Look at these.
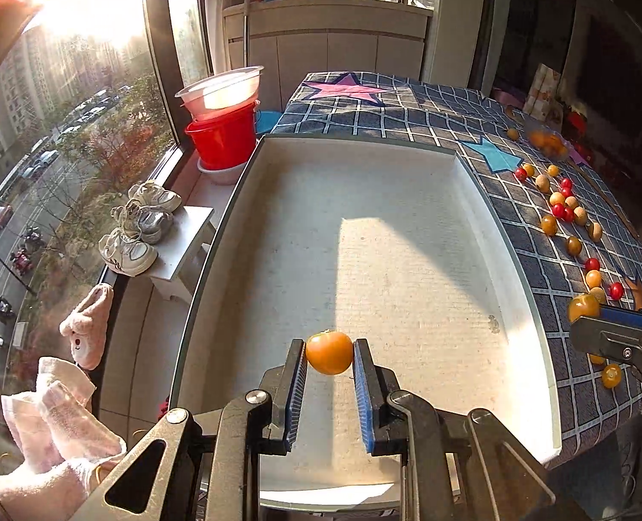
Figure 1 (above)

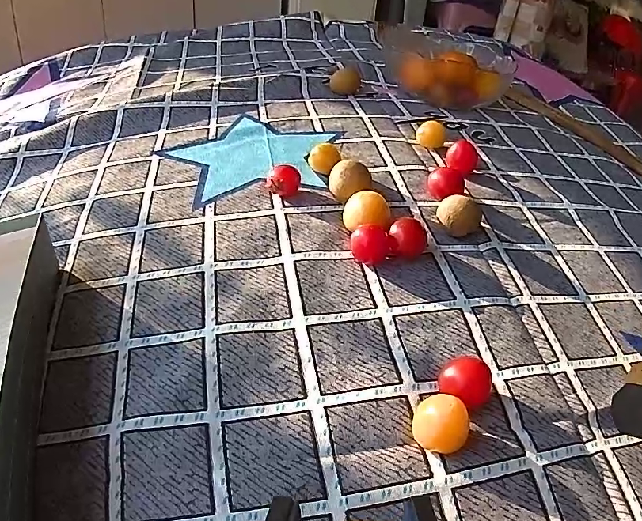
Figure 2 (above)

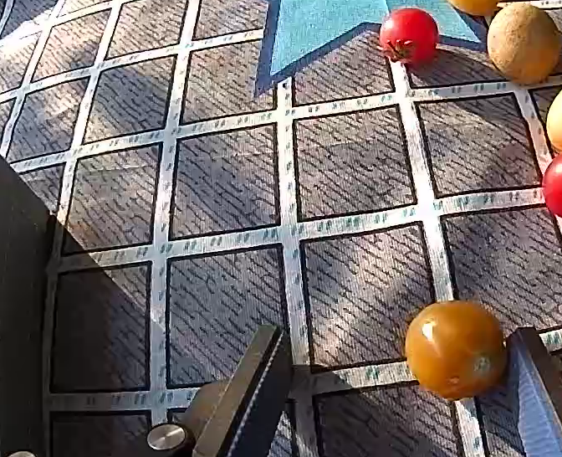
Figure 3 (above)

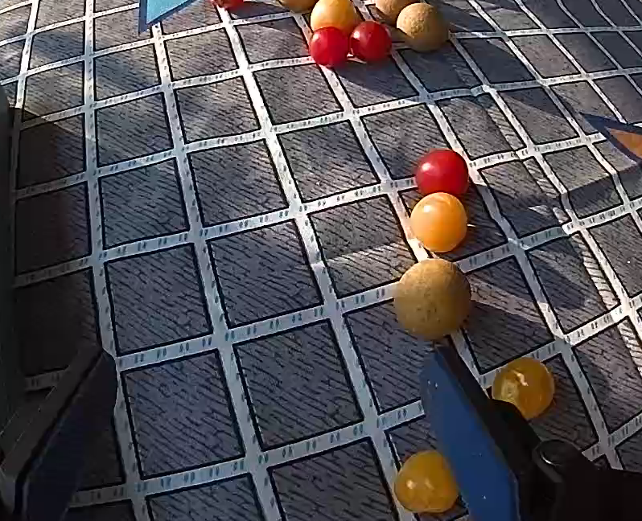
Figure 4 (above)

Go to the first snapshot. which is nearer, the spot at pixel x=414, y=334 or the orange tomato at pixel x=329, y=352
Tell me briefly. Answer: The orange tomato at pixel x=329, y=352, I think.
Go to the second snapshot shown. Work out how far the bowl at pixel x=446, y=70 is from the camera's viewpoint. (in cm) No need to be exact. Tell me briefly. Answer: Roughly 40 cm.
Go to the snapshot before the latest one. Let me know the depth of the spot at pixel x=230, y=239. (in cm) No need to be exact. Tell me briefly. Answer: Approximately 15 cm.
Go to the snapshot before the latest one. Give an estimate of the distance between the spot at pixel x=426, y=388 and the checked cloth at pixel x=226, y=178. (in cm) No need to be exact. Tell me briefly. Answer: My estimate is 9 cm.
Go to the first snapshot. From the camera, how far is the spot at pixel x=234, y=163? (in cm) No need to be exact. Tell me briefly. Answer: 110 cm or so.
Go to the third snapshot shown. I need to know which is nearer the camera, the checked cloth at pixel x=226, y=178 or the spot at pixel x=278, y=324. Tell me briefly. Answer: the spot at pixel x=278, y=324
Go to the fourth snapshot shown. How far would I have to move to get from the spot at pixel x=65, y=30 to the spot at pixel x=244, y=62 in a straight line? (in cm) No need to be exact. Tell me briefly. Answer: It's about 12 cm.
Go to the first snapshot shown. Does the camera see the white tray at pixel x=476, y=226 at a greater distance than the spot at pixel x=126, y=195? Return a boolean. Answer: False
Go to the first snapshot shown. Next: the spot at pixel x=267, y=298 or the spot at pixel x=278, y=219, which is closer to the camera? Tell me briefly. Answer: Should be the spot at pixel x=267, y=298.
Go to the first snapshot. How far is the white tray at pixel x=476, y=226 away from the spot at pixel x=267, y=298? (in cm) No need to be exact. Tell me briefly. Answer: Around 19 cm, point to point.
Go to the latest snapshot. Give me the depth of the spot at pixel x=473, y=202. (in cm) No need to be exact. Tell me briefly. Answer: Maybe 20 cm.
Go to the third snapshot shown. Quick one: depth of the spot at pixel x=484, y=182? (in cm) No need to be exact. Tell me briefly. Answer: Depth: 14 cm.
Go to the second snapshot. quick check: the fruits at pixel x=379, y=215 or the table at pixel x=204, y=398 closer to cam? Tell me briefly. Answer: The table, by the look of it.
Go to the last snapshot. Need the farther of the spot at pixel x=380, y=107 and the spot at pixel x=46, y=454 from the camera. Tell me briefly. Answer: The spot at pixel x=380, y=107 is further away.
